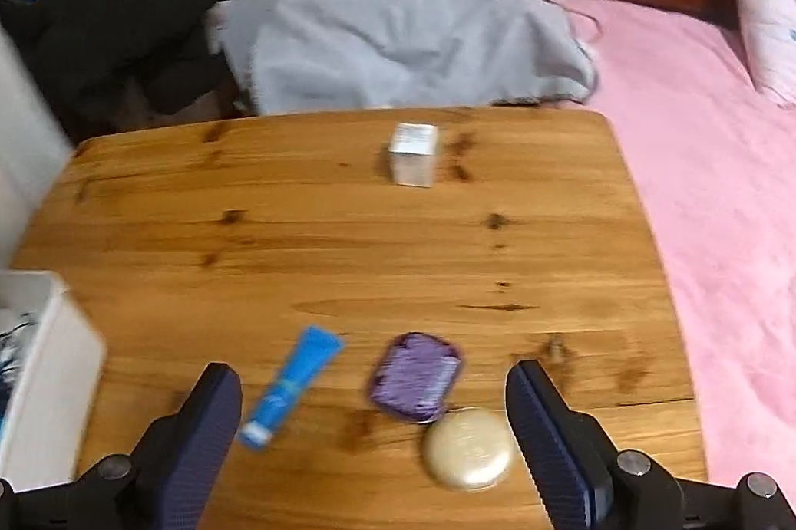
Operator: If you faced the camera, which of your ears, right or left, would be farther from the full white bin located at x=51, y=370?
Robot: Left.
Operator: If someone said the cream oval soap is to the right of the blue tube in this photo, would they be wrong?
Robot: No.
